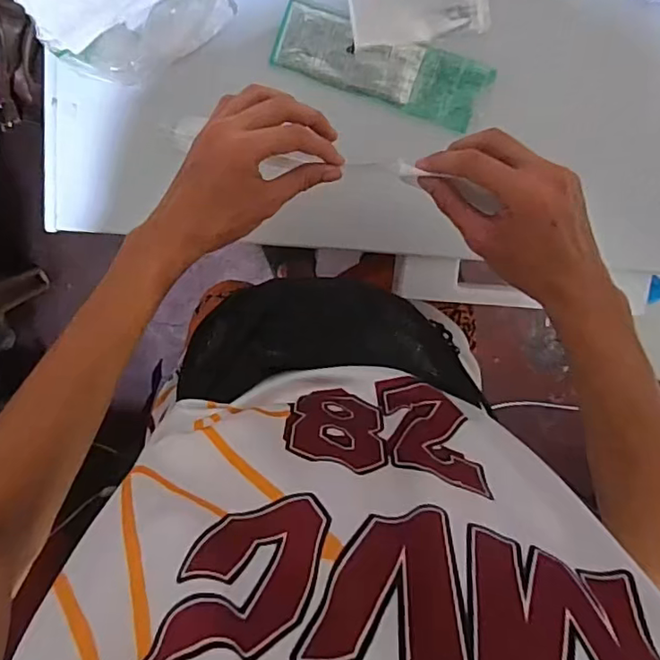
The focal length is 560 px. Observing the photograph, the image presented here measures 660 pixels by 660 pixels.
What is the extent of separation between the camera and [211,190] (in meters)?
0.38

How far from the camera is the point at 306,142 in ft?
1.30

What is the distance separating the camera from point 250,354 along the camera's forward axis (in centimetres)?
42.5

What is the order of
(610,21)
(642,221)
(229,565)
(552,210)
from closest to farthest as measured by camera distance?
(229,565) < (552,210) < (610,21) < (642,221)

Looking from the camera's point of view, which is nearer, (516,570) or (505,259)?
(516,570)

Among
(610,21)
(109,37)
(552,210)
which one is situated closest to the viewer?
(552,210)

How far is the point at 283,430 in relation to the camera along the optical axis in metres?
0.35

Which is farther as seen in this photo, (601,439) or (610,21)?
(610,21)

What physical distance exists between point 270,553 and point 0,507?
7.67 inches

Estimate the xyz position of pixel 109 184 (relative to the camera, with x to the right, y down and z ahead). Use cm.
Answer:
(-21.5, -14.3, 51.9)

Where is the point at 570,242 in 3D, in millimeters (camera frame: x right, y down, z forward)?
(163, -62, 392)

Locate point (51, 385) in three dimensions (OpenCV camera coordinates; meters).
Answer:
(-0.191, 0.036, 0.379)

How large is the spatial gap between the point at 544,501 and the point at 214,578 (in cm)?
18.4

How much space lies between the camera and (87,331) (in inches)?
15.23

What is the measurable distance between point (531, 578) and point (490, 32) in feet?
1.46

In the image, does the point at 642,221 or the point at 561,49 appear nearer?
the point at 561,49

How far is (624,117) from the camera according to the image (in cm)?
53.3

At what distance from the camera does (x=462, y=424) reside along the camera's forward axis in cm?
36.8

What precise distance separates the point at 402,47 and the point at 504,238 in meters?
0.22

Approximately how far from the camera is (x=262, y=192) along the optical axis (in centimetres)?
39.3

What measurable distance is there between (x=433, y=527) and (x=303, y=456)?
0.257ft

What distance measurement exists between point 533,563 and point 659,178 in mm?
441

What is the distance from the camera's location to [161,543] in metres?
0.26
